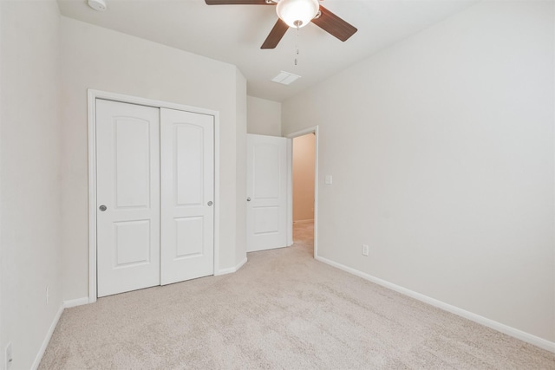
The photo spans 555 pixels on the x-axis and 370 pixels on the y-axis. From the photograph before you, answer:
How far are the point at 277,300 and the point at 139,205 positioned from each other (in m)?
1.79

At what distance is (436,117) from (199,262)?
119 inches

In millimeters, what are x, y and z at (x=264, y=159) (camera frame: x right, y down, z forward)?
(-215, -446, 4164)

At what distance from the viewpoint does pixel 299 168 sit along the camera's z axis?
701 cm

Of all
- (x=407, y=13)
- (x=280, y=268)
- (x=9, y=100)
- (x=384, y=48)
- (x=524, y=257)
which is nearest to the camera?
(x=9, y=100)

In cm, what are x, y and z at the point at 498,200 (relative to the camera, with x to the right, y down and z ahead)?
(178, 13, 196)

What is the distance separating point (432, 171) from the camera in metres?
2.37

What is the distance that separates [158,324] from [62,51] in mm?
2635

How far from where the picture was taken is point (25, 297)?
1407mm

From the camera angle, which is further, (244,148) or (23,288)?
(244,148)

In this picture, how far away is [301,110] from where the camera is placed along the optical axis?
409cm

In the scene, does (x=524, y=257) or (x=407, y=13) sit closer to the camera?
(x=524, y=257)

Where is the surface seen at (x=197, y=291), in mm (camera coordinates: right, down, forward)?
(-867, 1153, 2627)

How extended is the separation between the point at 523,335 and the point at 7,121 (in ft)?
11.7

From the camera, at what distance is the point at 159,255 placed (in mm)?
2768

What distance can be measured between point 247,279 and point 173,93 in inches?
92.9

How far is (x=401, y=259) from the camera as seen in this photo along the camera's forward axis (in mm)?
2631

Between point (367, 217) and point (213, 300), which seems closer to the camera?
point (213, 300)

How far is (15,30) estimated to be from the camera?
1.33 meters

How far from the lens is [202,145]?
2992 mm

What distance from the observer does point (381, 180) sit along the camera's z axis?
283 centimetres

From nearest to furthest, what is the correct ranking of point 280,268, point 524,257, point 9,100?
point 9,100
point 524,257
point 280,268

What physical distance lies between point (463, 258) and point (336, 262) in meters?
1.57
